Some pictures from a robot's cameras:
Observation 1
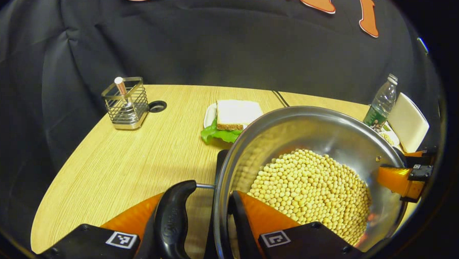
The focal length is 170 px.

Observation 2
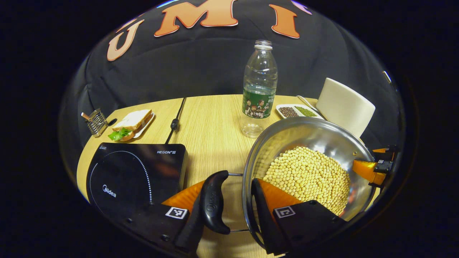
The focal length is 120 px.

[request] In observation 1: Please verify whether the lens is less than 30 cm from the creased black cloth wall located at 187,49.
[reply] No
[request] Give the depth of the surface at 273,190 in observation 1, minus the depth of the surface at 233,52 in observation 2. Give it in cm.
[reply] -19.2
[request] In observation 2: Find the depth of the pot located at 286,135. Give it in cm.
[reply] 18.4
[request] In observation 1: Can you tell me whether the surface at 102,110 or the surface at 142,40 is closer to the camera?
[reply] surface at 142,40
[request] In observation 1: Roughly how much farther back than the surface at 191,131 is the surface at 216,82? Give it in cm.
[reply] 17.3
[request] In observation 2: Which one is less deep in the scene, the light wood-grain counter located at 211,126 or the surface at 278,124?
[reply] surface at 278,124
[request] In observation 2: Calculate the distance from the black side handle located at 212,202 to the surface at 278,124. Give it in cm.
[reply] 15.7
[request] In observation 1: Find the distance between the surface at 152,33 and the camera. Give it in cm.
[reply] 42.8
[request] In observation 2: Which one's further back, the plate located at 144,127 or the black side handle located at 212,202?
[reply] plate
